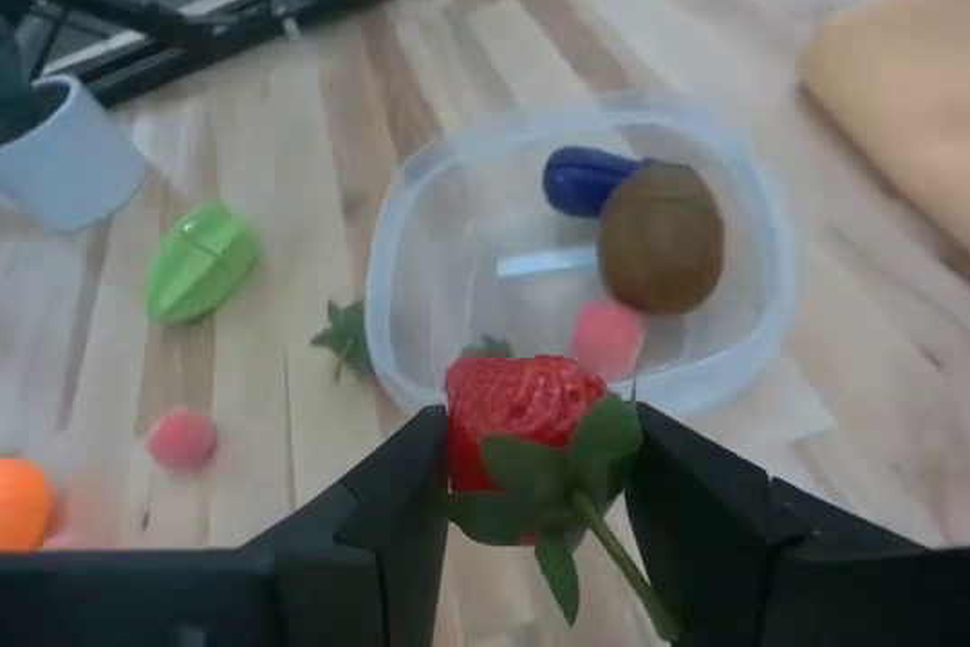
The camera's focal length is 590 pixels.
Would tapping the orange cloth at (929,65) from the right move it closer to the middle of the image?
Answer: Yes
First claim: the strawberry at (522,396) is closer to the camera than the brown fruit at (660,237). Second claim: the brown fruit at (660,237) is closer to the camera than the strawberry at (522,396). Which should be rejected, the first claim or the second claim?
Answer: The second claim
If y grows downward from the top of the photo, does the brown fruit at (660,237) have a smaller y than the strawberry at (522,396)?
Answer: Yes
